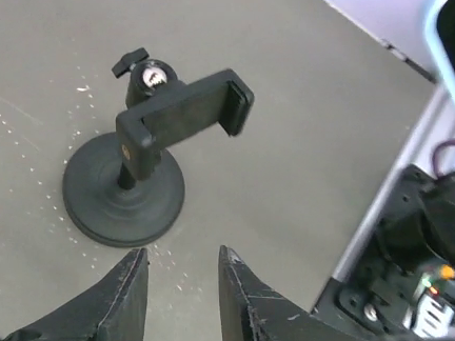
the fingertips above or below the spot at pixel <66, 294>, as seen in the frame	above
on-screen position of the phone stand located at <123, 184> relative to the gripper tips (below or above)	above
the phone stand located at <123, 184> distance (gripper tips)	22 centimetres
